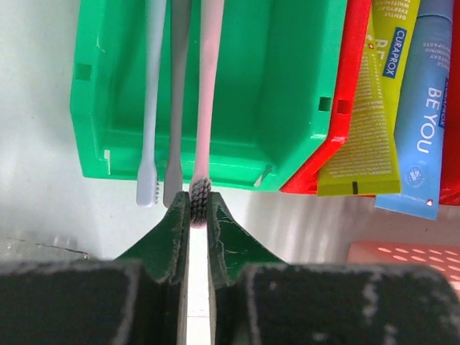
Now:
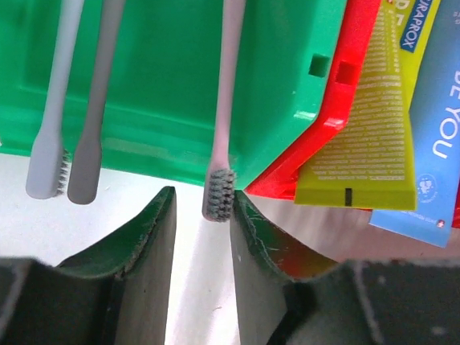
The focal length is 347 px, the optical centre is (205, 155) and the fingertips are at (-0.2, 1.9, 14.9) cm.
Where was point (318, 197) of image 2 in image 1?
[334, 190]
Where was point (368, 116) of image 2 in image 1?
[363, 130]
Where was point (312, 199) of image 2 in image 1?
[330, 191]
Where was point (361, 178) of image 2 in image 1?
[363, 174]
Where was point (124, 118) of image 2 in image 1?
[190, 146]
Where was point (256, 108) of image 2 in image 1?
[283, 132]
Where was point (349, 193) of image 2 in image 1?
[355, 185]
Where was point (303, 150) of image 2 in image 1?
[319, 159]
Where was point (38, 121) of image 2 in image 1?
[136, 154]
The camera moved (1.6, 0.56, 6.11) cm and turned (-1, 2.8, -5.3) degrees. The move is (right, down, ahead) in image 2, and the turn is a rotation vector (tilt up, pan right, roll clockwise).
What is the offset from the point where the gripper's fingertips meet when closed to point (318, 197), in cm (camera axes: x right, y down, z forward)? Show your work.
In image 1: (334, 190)
Lens distortion: small
Without the rotation = (334, 190) rotated by (1, -2.8, 5.3) degrees = (311, 194)
Parallax in x = 311 − 318 = -7 px, too small to triangulate
Estimated depth ≈ 14.2 cm
Right of the camera = (x − centre x) × depth / focal length = (318 − 205) × 14.2 / 347 = 4.6 cm
Down from the camera = (y − centre y) × depth / focal length = (197 − 155) × 14.2 / 347 = 1.7 cm
Offset = (right, down, depth) − fingertips = (4.6, 1.7, 14.2) − (-0.2, 1.9, 14.9) = (4.8, -0.2, -0.7) cm
Between the fingers? maybe
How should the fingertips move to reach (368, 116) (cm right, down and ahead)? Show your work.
In image 1: (363, 130)
Lens distortion: small
Without the rotation = (363, 130) rotated by (1, -2.8, 5.3) degrees = (345, 138)
Parallax in x = 345 − 368 = -23 px
Pixels from centre = 345 − 205 = 140 px
Depth = (focal length × move right − pixels from centre × move ahead) / parallax = (347 × 1.6 − 140 × 6.11) / (-23) = (555.2 − 855.4) / (-23) = -300.2 / (-23) = 13.1 cm
Right of the camera = (x − centre x) × depth / focal length = (368 − 205) × 13.1 / 347 = 6.2 cm
Down from the camera = (y − centre y) × depth / focal length = (116 − 155) × 13.1 / 347 = -1.5 cm
Offset = (right, down, depth) − fingertips = (6.2, -1.5, 13.1) − (-0.2, 1.9, 14.9) = (6.4, -3.4, -1.8) cm
Between the fingers? no
